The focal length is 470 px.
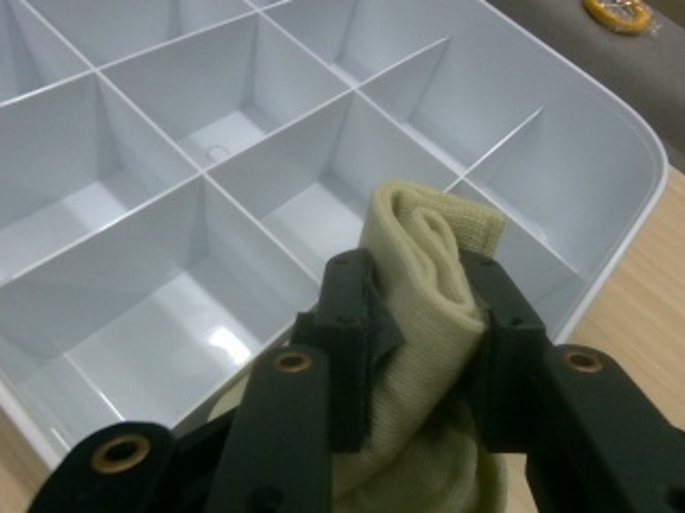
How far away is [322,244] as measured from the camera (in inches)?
8.82

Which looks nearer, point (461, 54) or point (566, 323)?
point (566, 323)

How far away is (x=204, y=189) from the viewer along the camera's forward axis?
171 mm

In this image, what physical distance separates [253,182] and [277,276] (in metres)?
0.047

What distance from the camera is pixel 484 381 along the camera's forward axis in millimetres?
74

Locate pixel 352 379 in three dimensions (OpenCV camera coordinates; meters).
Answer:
(0.002, 0.019, 0.072)

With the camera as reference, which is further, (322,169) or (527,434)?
(322,169)

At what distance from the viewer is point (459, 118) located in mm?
251

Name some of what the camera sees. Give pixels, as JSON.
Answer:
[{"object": "rolled pale-yellow sock", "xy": [427, 278]}]

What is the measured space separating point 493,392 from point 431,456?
2.4 cm

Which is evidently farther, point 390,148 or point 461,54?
point 461,54

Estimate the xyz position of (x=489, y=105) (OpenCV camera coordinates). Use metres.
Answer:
(0.076, -0.078, 0.236)

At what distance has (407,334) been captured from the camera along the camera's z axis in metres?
0.081

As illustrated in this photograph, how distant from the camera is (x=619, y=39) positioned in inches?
67.06

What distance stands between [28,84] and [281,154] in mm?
129

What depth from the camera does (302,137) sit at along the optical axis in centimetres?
19.9

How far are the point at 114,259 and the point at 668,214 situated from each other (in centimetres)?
31.8

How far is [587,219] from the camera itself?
0.222 metres
